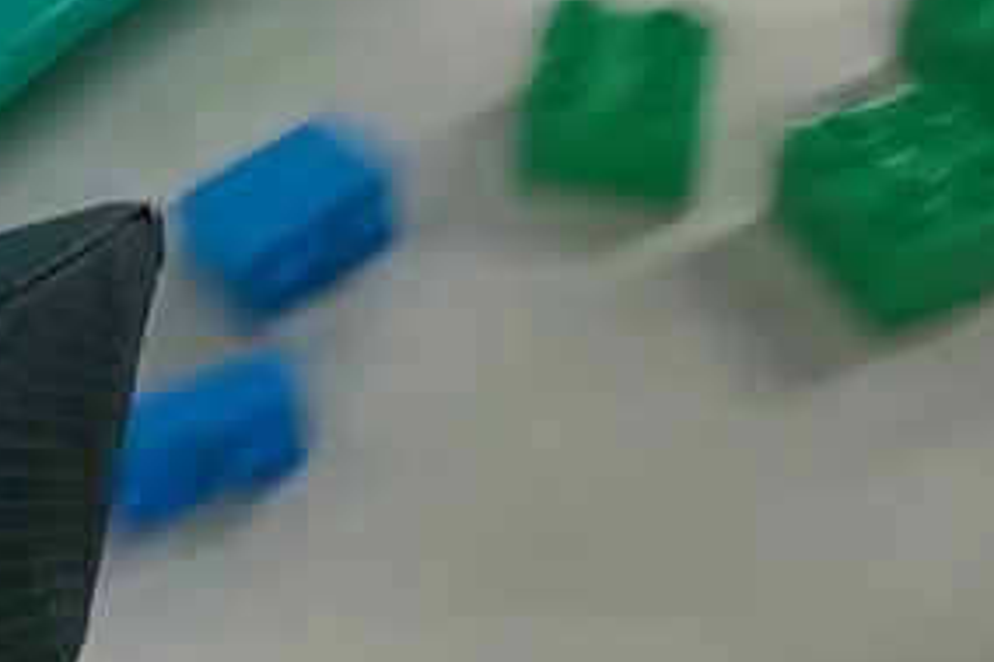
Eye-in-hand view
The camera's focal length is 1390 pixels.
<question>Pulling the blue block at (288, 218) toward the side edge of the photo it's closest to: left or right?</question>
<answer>left</answer>
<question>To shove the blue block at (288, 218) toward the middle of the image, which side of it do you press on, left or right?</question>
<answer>left</answer>
